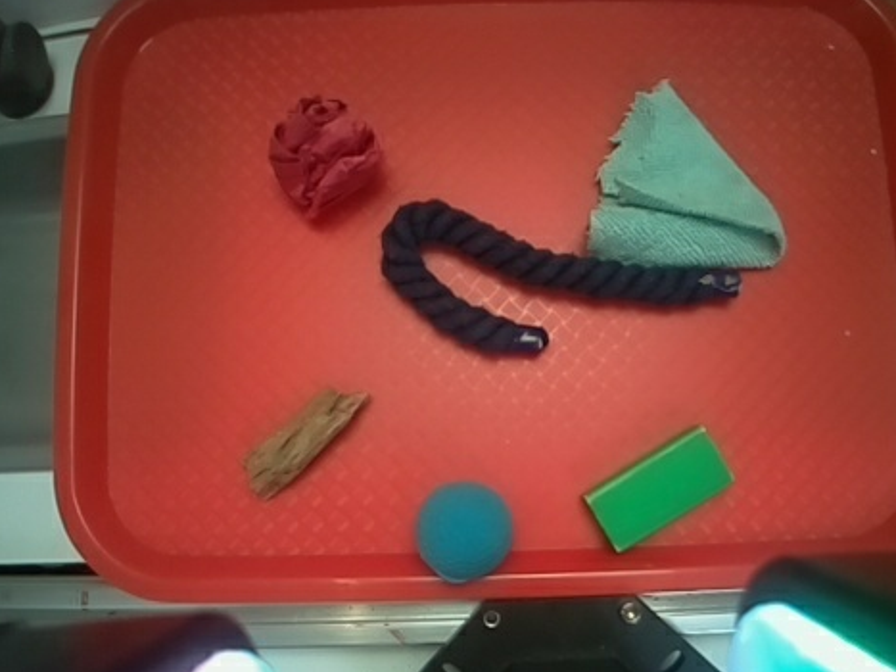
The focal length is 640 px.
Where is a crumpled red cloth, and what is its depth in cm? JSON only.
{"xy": [327, 152], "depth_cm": 25.9}
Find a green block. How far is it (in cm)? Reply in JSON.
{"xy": [659, 488], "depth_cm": 27.9}
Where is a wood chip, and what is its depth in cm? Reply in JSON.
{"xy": [307, 442], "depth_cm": 27.8}
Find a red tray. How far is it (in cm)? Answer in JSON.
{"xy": [162, 191], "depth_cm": 29.4}
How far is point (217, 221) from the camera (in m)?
0.293
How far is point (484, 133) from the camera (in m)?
0.297
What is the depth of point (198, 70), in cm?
29.7
